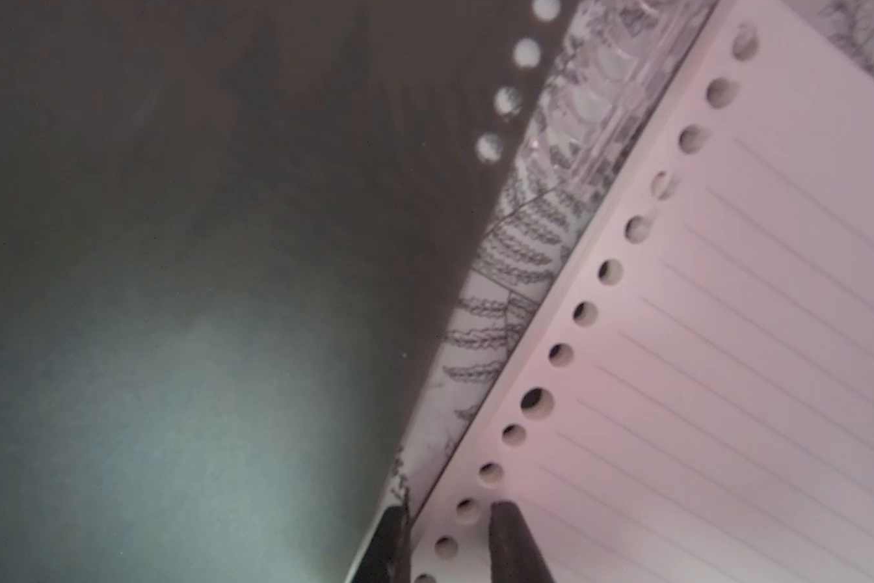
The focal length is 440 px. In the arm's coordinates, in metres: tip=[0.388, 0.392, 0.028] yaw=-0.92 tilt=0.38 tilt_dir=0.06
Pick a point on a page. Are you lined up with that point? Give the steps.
Page: at (778, 375)
Where the gripper would land: (453, 535)
Offset right in the image ≈ 0.071 m
Offset up in the image ≈ 0.032 m
Image right, in the arm's axes = (cos(yaw), sin(yaw)) = (cos(-0.92), sin(-0.92)) = (0.606, -0.796)
Image up, in the arm's axes = (-sin(yaw), cos(yaw)) = (0.796, 0.606)
Move = offset right · image right + offset up · image up = 0.071 · (0.606, -0.796) + 0.032 · (0.796, 0.606) = (0.068, -0.037) m
New position = tip + move = (0.388, 0.392) + (0.068, -0.037) = (0.456, 0.355) m
Distance to move = √(0.068² + (-0.037)²) = 0.077 m
Lined up (within 0.02 m)? 0.077 ≥ 0.02, so no
